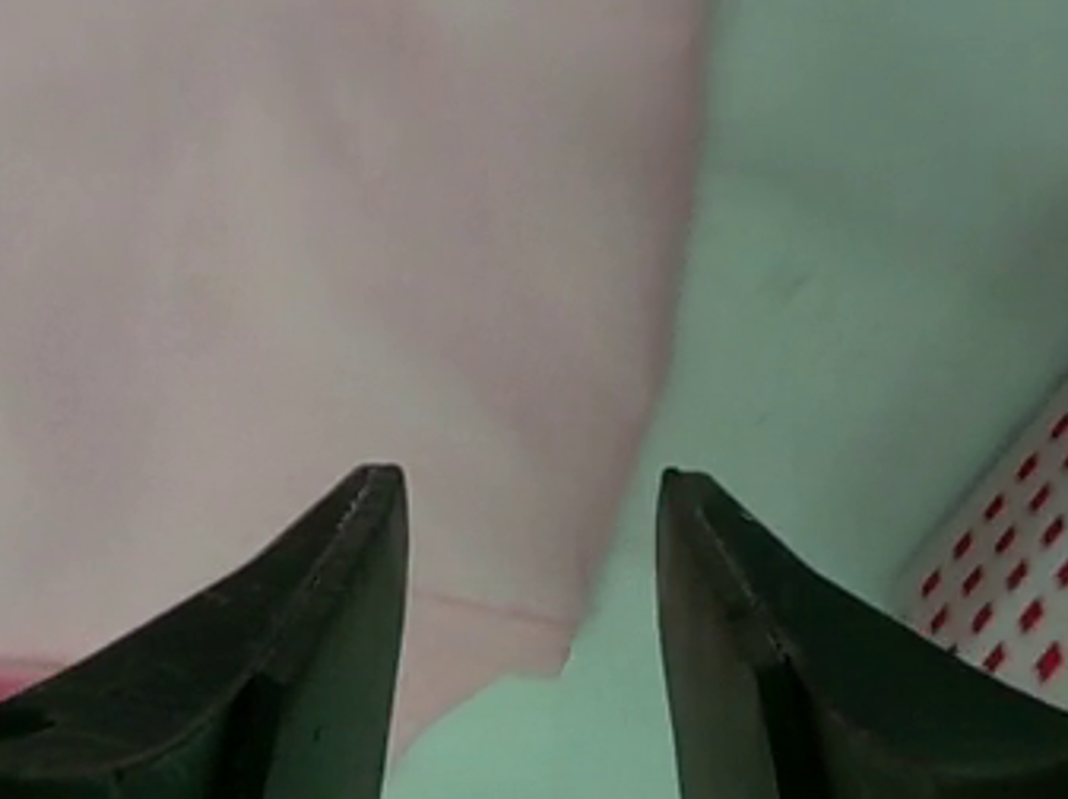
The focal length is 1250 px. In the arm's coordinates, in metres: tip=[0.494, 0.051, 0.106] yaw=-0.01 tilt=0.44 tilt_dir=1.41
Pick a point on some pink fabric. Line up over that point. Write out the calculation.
Pink fabric: pixel (112, 4)
Going straight down, the gripper lands at: (497, 219)
Offset right in the picture ≈ -0.066 m
Offset up in the picture ≈ 0.042 m
Picture right, in the arm's axes = (cos(yaw), sin(yaw)) = (cos(-0.01), sin(-0.01)) = (1.000, -0.010)
Picture up, in the arm's axes = (-sin(yaw), cos(yaw)) = (0.010, 1.000)
Move = offset right * picture right + offset up * picture up = -0.066 * (1.000, -0.010) + 0.042 * (0.010, 1.000) = (-0.066, 0.043) m
Target = tip + move = (0.494, 0.051) + (-0.066, 0.043) = (0.428, 0.094) m
Length of the move = sqrt((-0.066)^2 + 0.043^2) = 0.079 m
Already lined up (within 0.02 m)? 0.079 >= 0.02, so no
